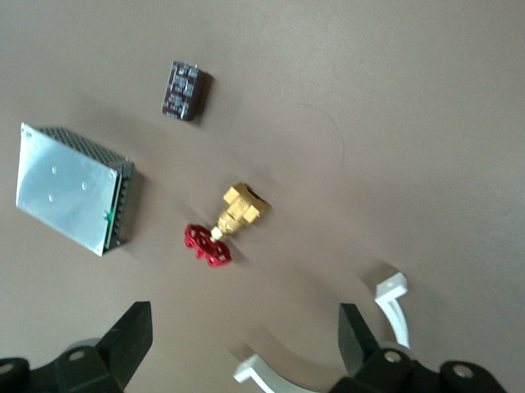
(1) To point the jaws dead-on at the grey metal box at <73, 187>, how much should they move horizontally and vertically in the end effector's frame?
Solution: left by 0.187 m, up by 0.060 m
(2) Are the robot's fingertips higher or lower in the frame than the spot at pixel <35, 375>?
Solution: higher
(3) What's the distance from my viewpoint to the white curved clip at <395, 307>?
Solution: 0.264 m
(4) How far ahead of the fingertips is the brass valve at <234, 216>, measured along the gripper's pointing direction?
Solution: 0.123 m
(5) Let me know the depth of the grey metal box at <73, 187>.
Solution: 0.324 m
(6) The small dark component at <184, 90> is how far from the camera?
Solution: 0.273 m
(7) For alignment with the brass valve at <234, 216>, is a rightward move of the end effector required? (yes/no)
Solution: no
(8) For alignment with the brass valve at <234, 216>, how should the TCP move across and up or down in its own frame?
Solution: left by 0.017 m, up by 0.037 m
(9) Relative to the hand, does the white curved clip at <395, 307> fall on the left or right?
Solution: right
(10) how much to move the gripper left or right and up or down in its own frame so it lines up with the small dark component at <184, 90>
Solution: left by 0.059 m, up by 0.147 m
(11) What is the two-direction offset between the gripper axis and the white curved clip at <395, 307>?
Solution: right by 0.119 m, down by 0.036 m
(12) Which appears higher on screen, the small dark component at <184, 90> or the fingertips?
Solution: the small dark component at <184, 90>
